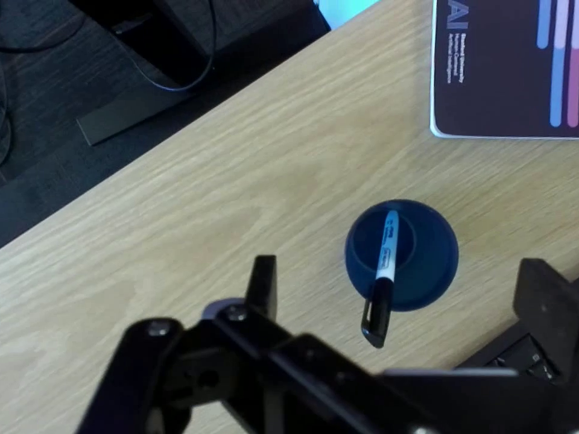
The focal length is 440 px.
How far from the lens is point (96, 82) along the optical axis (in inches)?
45.46

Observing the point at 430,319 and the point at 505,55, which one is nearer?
the point at 505,55

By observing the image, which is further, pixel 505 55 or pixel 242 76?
pixel 242 76

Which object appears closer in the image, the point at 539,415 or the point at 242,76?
the point at 539,415

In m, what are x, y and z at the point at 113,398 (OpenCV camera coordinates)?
(-0.034, 0.035, 0.087)

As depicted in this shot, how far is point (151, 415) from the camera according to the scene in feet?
0.273

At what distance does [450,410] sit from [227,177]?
1.047ft

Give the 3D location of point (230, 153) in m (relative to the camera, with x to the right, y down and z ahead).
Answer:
(-0.050, -0.054, 0.381)

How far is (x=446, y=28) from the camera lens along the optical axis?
0.351 m

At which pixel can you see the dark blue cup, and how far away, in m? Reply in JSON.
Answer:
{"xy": [432, 266], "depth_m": 0.292}

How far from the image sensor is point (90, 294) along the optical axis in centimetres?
40.0

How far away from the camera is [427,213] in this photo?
0.294m

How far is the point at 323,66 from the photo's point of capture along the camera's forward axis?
1.210ft

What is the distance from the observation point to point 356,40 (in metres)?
0.365

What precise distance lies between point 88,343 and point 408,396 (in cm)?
38.5

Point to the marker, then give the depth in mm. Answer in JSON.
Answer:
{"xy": [385, 273], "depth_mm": 281}

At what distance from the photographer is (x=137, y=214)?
391 millimetres

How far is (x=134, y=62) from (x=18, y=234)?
54.5 centimetres

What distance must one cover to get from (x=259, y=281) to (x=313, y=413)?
0.186ft
